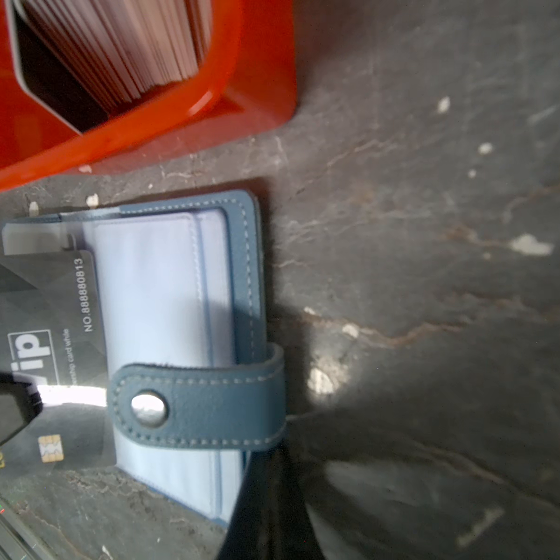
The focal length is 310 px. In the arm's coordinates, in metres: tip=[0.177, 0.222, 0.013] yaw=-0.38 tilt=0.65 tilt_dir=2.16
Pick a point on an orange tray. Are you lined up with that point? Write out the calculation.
Orange tray: pixel (8, 135)
Where the gripper would land if lowered vertically: (274, 451)
Gap right in the picture ≈ -0.071 m
Gap up in the picture ≈ 0.090 m
Picture right, in the arm's axes = (cos(yaw), sin(yaw)) = (cos(-0.38), sin(-0.38)) = (0.929, -0.371)
Picture up, in the arm's axes = (-sin(yaw), cos(yaw)) = (0.371, 0.929)
Move = gap right × picture right + gap up × picture up = -0.071 × (0.929, -0.371) + 0.090 × (0.371, 0.929) = (-0.033, 0.110) m
Goal = tip + move = (0.177, 0.222) + (-0.033, 0.110) = (0.144, 0.332) m
Length of the move = √((-0.033)² + 0.110²) = 0.115 m
Lined up (within 0.02 m)? 0.115 ≥ 0.02, so no
